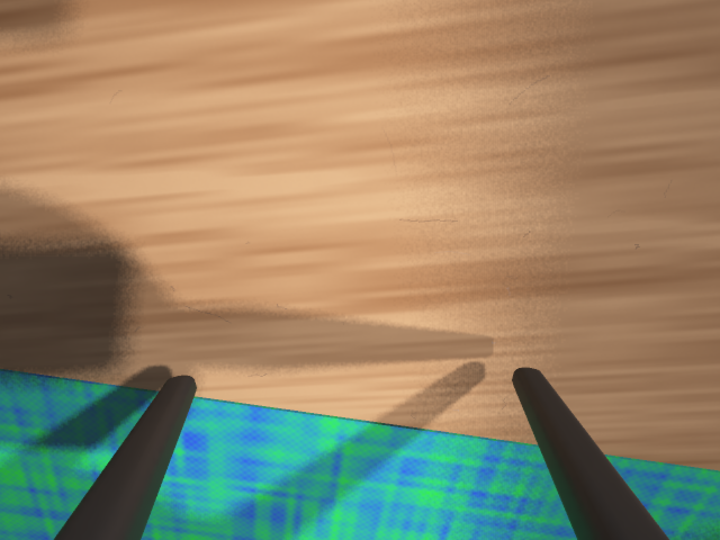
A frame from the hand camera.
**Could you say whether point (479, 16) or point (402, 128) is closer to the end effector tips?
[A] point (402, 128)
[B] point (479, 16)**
[A]

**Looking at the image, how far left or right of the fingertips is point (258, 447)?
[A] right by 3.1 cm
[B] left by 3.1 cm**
[B]

